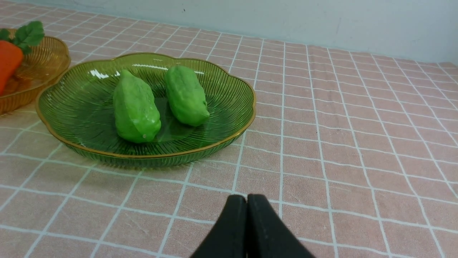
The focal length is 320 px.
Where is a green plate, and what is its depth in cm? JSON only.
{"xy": [71, 107], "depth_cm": 39.7}
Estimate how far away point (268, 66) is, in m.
0.607
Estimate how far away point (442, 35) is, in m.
0.686
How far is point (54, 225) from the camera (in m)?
0.275
